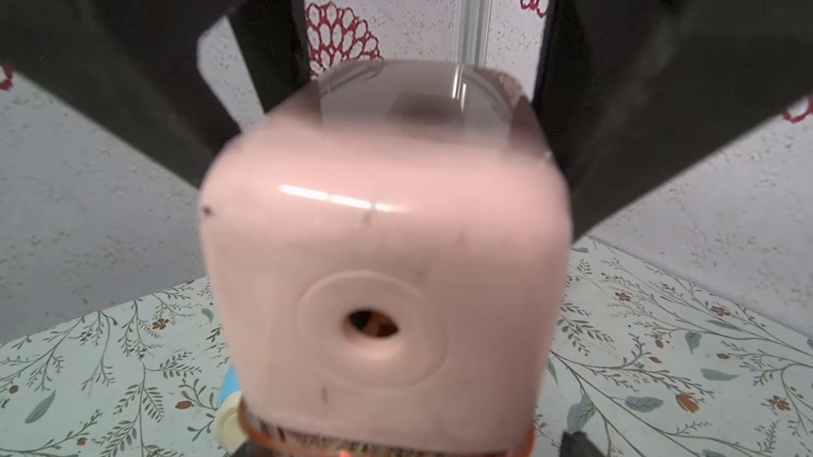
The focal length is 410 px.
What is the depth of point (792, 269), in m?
0.423
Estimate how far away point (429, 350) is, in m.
0.058
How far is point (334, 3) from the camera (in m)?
0.497
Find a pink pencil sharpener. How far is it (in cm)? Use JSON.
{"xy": [387, 224], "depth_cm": 5.0}
